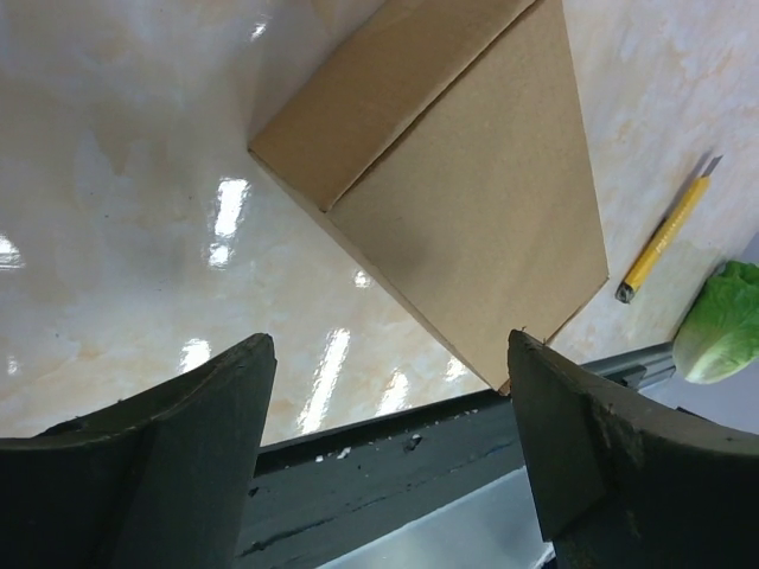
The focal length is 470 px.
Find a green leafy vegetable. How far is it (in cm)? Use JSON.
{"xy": [718, 337], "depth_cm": 60.2}
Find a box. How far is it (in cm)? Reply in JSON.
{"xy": [433, 147], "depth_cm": 13.2}
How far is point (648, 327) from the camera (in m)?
0.558
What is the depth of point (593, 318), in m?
0.428
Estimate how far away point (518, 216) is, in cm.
17.3
